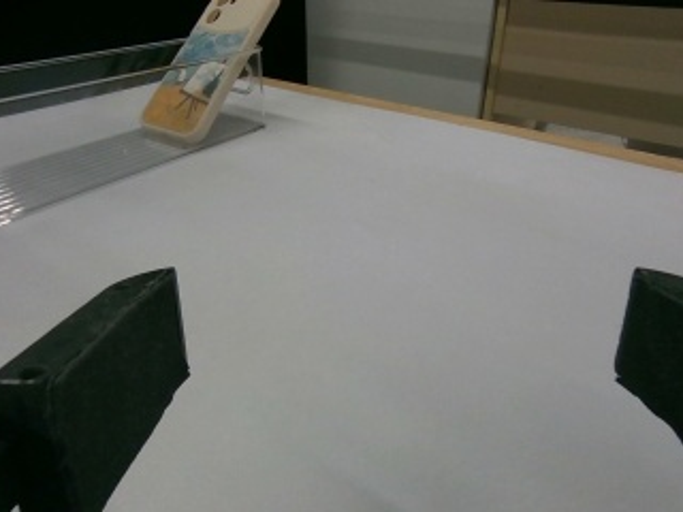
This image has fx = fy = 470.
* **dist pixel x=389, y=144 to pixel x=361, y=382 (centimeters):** 27.9
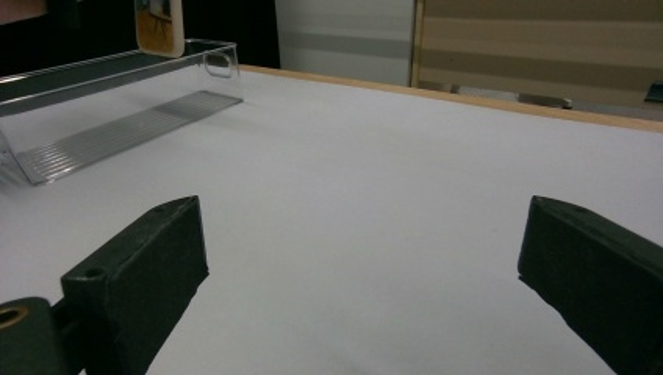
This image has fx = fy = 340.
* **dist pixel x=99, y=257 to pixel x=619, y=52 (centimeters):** 150.0
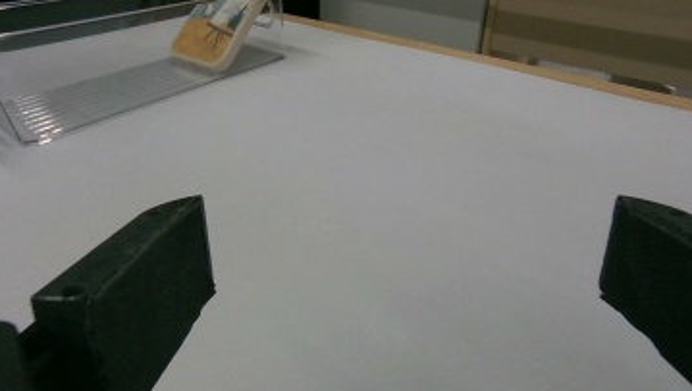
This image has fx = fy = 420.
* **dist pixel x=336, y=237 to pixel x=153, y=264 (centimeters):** 15.3
